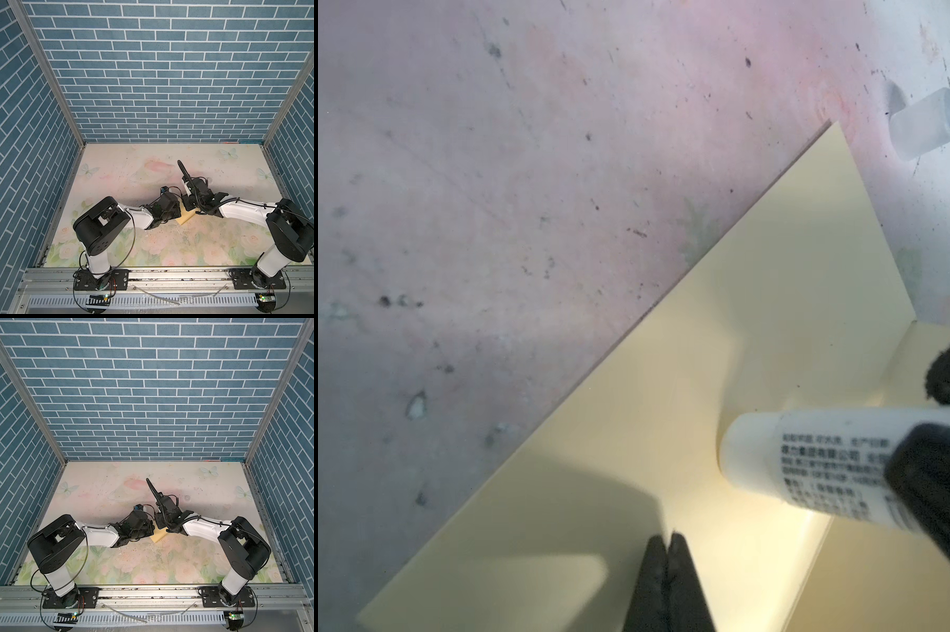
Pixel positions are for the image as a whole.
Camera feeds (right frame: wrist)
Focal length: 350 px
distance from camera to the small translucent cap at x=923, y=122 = 7 inches.
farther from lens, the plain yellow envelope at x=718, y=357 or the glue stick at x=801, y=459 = The plain yellow envelope.
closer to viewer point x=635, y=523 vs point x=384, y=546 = Point x=384, y=546.
